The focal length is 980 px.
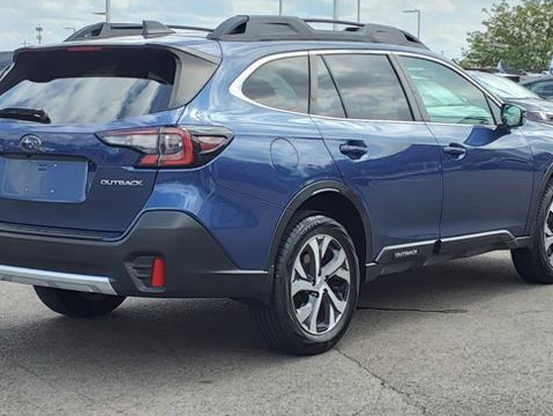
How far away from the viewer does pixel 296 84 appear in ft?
17.4

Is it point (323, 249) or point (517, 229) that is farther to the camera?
point (517, 229)

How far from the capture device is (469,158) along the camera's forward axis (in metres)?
6.10

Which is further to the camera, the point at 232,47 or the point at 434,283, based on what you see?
the point at 434,283

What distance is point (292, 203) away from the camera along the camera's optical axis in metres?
4.93

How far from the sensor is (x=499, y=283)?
7.05m

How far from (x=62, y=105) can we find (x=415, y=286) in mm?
3113

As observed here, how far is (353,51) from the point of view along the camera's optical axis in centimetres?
577

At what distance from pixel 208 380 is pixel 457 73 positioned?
281cm

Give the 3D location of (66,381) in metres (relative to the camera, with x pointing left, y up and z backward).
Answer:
(1.05, -0.87, -4.89)

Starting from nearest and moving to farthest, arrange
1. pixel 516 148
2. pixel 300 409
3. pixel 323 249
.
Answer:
pixel 300 409 → pixel 323 249 → pixel 516 148

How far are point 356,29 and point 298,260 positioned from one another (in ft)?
5.87

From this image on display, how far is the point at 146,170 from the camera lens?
4.57 meters

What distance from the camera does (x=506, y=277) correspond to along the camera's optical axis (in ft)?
23.8

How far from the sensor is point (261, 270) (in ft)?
15.8

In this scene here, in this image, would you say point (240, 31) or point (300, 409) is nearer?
point (300, 409)

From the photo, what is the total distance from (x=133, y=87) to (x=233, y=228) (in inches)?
33.7

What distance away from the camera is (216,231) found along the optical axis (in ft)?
15.2

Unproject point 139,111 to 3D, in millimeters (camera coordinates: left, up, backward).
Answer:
(657, 461, -4685)

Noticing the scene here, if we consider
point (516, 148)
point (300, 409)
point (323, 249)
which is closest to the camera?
point (300, 409)

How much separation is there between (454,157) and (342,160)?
104cm

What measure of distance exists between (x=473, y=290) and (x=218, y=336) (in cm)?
208

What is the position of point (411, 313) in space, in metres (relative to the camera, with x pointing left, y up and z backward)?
(-0.85, -0.66, -6.15)
